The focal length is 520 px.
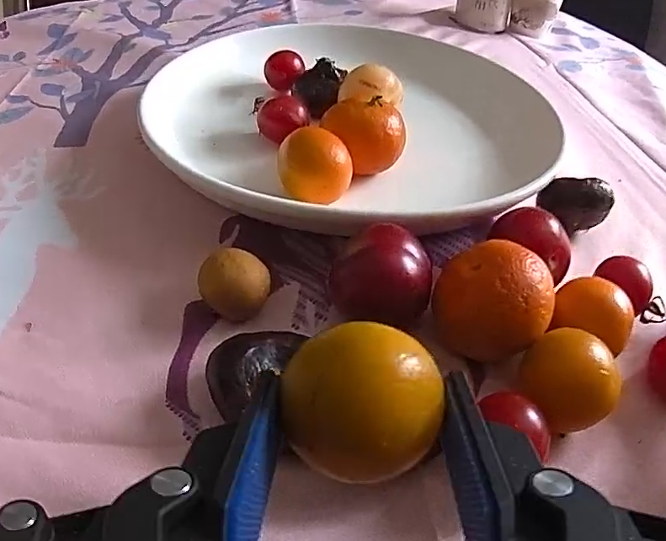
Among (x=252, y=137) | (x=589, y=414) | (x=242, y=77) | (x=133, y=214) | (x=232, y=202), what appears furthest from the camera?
(x=242, y=77)

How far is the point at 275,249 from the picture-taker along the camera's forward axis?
241 millimetres

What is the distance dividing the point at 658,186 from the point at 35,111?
464mm

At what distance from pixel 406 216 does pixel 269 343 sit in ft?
0.256

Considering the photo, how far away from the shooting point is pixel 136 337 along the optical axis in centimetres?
19.7

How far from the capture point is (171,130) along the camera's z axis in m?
0.284

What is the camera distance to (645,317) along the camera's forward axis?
21.2 cm

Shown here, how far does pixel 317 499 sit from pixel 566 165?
0.908 feet

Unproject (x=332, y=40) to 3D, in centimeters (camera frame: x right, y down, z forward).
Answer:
(-0.2, -18.4, 38.9)

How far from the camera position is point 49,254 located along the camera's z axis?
227 millimetres

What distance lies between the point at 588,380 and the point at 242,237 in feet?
0.544

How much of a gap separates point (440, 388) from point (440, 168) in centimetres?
20.5

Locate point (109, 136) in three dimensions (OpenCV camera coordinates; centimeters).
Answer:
(-14.8, -8.7, 31.2)

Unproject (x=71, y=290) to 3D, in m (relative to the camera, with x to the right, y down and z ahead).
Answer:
(-0.118, 0.009, 0.212)

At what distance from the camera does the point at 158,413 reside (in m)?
0.173

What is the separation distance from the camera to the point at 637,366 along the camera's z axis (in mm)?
197

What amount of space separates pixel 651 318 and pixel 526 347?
8.7 centimetres

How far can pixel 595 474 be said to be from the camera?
0.523 feet

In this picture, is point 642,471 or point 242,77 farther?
point 242,77

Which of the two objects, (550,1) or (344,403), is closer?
(344,403)

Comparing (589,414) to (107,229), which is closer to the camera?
(589,414)

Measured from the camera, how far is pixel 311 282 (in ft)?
0.741

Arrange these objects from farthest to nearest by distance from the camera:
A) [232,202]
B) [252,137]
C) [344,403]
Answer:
[252,137] → [232,202] → [344,403]
